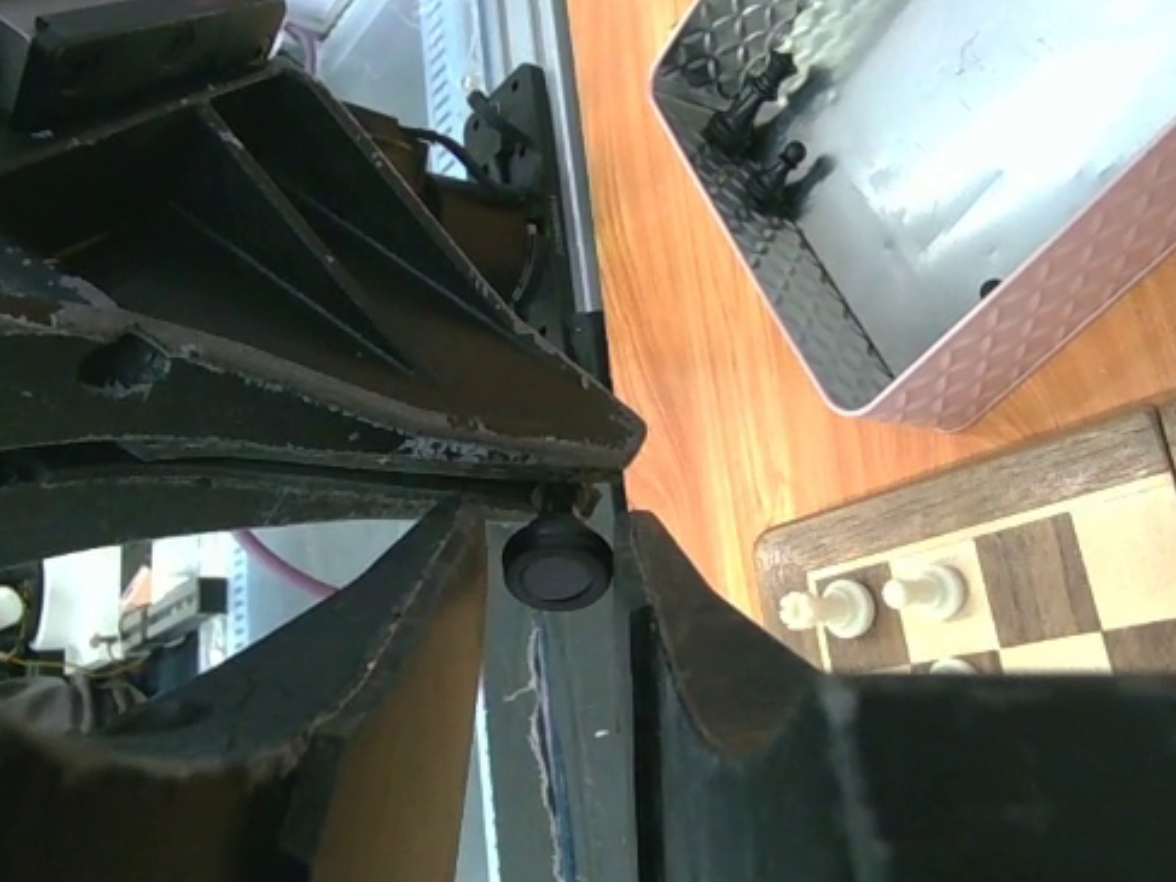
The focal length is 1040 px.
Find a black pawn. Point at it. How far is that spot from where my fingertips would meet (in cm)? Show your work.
Where the fingertips would meet: pixel (544, 523), depth ≈ 14.9 cm
Black pawn: pixel (728, 131), depth ≈ 39.6 cm
Forward = object depth − fingertip depth = 39.6 − 14.9 = 24.7 cm
Right of the fingertips ≈ 6.0 cm
Down from the fingertips ≈ -12.0 cm
Distance = √(forward² + right² + down²) = √(24.7² + 6.0² + (-12.0)²) = 28.1 cm
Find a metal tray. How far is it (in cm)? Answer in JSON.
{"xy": [1083, 6], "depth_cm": 30.4}
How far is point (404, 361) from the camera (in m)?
0.145
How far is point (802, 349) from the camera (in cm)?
32.2
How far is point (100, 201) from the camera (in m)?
0.128
